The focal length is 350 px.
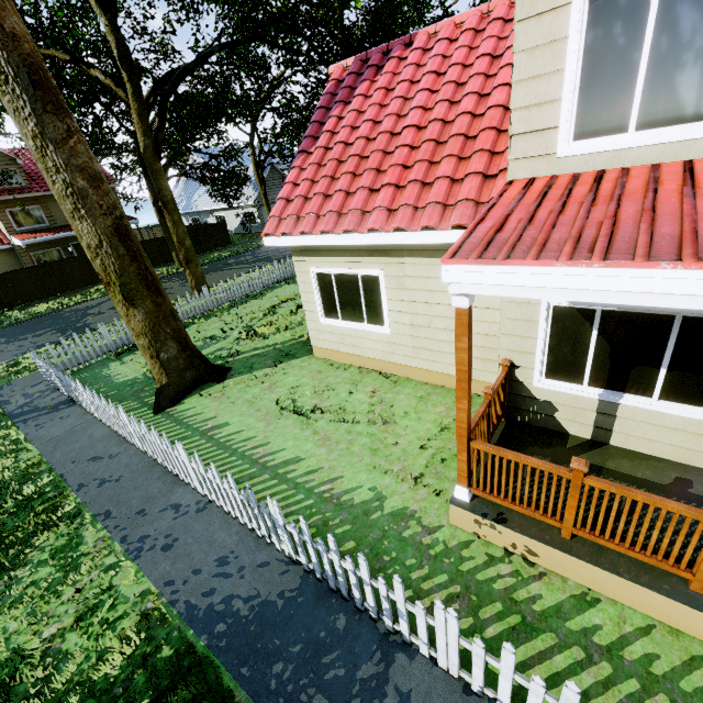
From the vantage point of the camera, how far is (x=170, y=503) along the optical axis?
5777 mm

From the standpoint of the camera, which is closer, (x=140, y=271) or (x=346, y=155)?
(x=346, y=155)

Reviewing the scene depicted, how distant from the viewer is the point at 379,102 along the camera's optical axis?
23.5ft

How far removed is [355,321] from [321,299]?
1033 millimetres

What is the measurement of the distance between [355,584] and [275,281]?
1548 cm

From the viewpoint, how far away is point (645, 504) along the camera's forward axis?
4.07 m

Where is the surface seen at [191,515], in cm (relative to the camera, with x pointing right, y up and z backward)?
(-250, -257, -550)

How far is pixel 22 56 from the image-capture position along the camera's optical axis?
6.15 metres

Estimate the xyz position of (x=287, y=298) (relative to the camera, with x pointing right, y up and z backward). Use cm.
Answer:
(-267, 221, -1458)

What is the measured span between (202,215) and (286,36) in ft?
79.5

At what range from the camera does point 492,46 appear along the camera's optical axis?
605 cm

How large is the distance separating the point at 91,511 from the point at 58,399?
555cm

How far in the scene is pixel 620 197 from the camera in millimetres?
3070

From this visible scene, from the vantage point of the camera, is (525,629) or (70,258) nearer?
(525,629)

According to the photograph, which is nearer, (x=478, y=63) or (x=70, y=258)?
(x=478, y=63)

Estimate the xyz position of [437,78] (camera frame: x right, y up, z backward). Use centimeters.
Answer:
(162, 512, -660)

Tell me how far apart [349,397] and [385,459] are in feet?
6.60

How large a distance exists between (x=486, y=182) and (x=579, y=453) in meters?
4.11

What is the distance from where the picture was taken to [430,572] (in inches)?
165

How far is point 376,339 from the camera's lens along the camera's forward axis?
791 cm

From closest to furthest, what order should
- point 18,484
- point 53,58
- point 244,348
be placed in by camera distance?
point 18,484 → point 244,348 → point 53,58

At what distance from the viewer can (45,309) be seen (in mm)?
20203

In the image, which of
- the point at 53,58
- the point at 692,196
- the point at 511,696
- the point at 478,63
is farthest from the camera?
the point at 53,58
